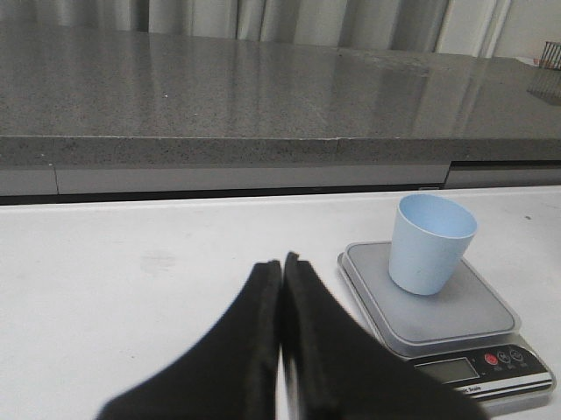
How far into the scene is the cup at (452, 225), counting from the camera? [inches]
17.3 in.
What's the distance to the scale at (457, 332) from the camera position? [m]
0.401 m.
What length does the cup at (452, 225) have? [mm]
102 mm.
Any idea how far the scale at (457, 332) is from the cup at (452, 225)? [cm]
10.4 cm.
